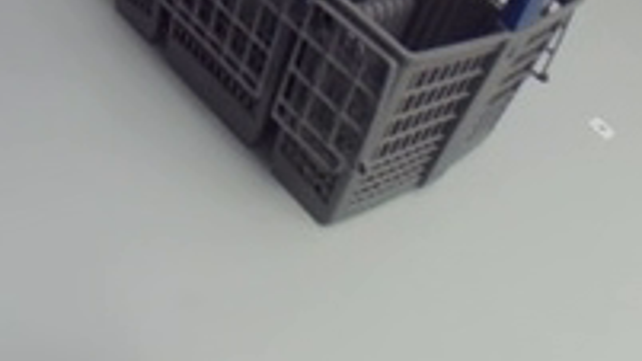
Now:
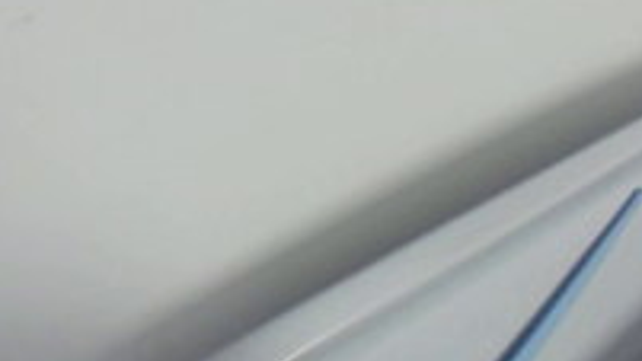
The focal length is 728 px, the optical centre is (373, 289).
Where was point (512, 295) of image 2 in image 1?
out of view
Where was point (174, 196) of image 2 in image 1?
out of view
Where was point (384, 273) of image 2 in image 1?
out of view
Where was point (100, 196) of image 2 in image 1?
out of view
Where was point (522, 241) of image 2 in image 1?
out of view
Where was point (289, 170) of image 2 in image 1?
out of view
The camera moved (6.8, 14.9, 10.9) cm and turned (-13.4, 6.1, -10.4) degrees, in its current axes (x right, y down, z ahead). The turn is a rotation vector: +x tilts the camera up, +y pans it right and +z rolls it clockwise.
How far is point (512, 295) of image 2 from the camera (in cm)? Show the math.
Same point in image 1: out of view, so can't triangulate
Depth by eye ~ 23.7 cm
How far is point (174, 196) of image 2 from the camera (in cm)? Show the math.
Same point in image 1: out of view, so can't triangulate
Depth by eye ~ 19.2 cm
